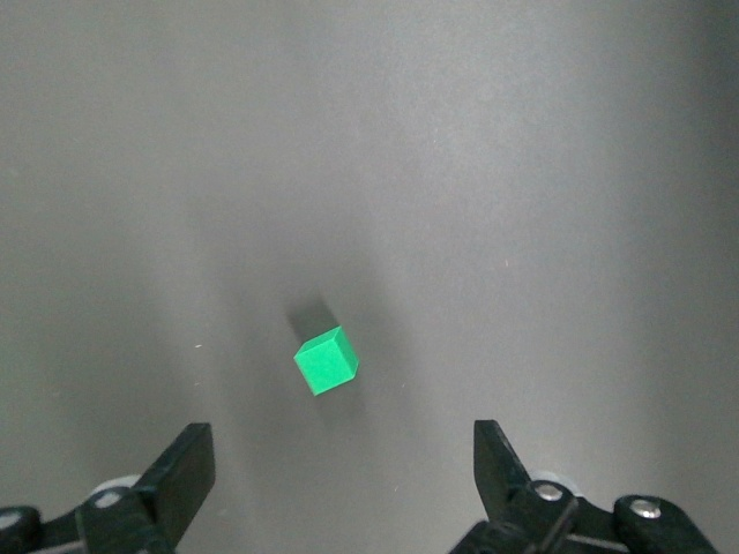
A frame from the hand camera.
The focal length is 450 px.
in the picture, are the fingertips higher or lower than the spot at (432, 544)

Higher

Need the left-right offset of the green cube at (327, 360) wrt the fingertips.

2.5 cm to the left

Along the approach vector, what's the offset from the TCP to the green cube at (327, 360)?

About 17.4 cm

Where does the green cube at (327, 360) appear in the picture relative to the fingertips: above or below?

Above

